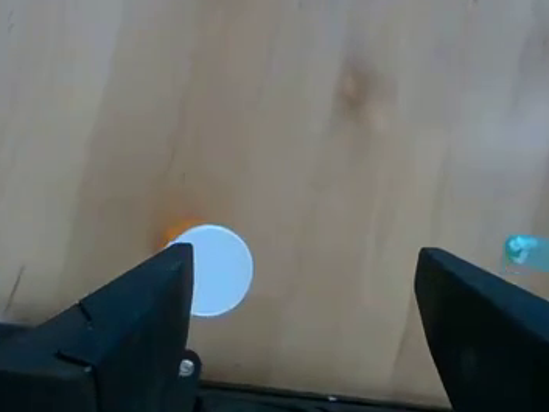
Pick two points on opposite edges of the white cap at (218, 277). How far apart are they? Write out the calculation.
True span ≈ 4.7 cm
Edges: (198, 224), (231, 309)
Apparent span = √((231 − 198)² + (309 − 224)²) = 91 px
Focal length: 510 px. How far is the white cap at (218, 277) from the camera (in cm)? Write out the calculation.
Depth = focal length × true span ÷ apparent span = 510 × 4.7 ÷ 91 = 26.3 cm
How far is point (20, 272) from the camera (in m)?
0.287
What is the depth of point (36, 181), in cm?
28.7
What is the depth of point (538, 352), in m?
0.065
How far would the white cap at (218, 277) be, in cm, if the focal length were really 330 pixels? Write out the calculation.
Depth = focal length × true span ÷ apparent span = 330 × 4.7 ÷ 91 = 17.0 cm
